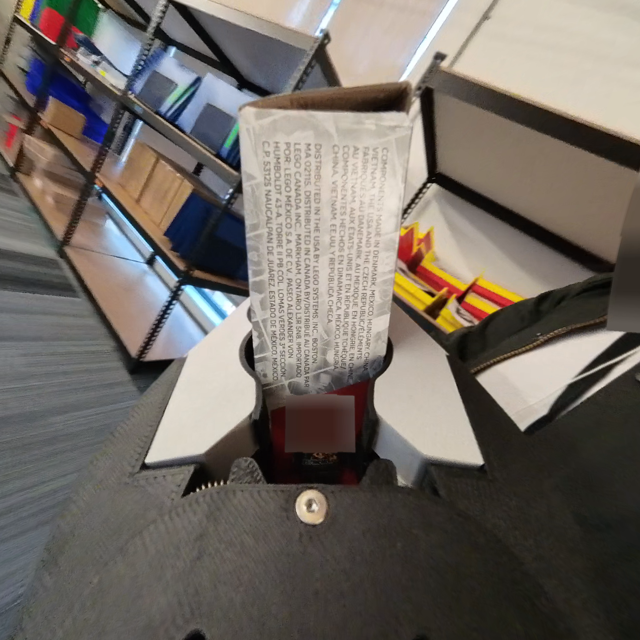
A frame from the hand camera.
### Does the camera see the long grey printed cardboard box near 322,207 from a shorter distance than point 190,279?
Yes

### Estimate depth: point 94,206. [metres]
2.54 m

### depth of point 171,348
[metres]
1.71 m

